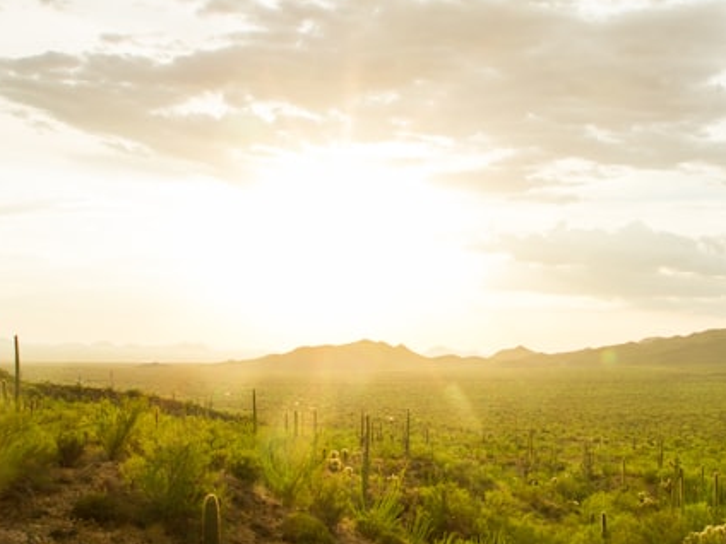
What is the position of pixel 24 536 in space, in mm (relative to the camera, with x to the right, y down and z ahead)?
(-4792, 3836, 11889)

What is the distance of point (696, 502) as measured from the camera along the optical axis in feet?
84.7

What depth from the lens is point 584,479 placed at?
30536 mm

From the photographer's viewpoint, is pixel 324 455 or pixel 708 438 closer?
pixel 324 455

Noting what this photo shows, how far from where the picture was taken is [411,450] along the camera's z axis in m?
34.0

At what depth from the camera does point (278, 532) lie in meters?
14.4

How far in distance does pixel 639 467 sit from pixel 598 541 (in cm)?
1470

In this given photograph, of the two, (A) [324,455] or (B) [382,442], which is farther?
(B) [382,442]

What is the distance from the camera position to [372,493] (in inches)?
783

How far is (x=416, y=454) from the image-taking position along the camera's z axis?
3276 cm

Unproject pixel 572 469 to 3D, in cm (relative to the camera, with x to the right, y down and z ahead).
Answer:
(914, 861, 3331)

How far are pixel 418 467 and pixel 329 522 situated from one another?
14.2 meters

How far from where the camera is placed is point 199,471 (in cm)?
1414

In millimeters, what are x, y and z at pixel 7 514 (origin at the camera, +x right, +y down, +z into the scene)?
(-5240, 3659, 12400)

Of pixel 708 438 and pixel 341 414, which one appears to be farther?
pixel 341 414

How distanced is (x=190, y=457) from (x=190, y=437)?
162cm

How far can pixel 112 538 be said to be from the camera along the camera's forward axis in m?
12.6

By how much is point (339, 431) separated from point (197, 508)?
26790 mm

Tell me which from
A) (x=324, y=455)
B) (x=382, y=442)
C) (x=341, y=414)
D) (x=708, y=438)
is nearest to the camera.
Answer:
(x=324, y=455)

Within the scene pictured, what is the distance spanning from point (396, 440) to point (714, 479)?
50.8ft

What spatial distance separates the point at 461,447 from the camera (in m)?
39.5

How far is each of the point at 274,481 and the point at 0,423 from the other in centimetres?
497

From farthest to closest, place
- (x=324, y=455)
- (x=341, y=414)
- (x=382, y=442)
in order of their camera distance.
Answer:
(x=341, y=414)
(x=382, y=442)
(x=324, y=455)
